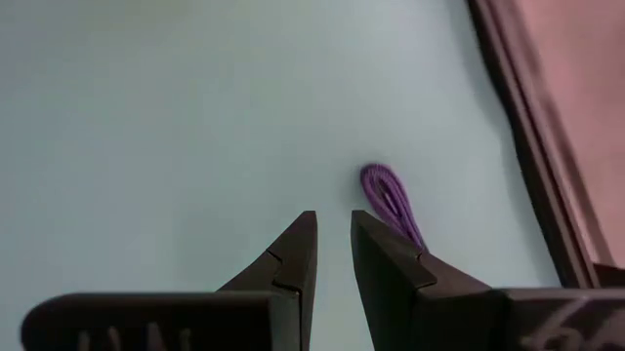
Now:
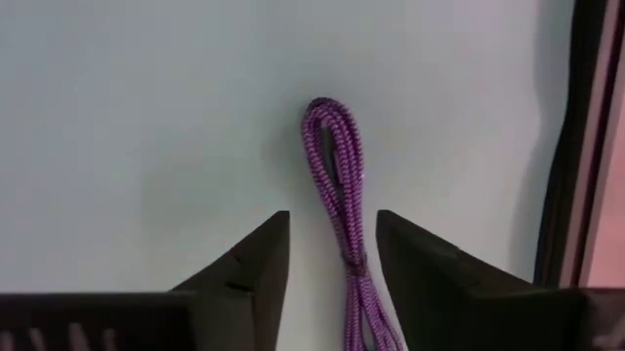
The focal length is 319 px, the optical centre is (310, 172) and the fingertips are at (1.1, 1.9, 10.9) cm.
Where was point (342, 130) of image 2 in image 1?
[391, 181]
